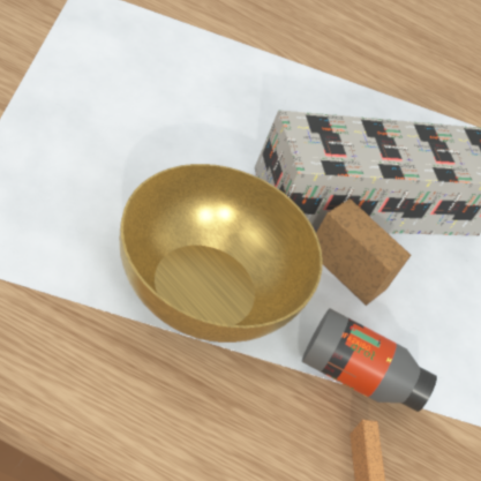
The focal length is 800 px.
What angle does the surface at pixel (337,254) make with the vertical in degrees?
roughly 0 deg

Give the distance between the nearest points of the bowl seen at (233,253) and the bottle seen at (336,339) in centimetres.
roughly 1.7 centimeters

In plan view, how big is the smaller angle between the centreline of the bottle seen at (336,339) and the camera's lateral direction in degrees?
roughly 23 deg

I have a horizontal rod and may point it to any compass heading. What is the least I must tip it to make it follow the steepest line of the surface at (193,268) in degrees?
roughly 0 deg

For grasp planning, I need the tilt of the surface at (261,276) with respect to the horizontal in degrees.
roughly 38 deg

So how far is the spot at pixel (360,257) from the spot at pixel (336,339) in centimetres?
roughly 8.8 centimeters

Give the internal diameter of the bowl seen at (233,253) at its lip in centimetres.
roughly 14.1 centimeters

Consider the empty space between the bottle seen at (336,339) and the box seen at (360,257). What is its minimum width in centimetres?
roughly 4.6 centimeters

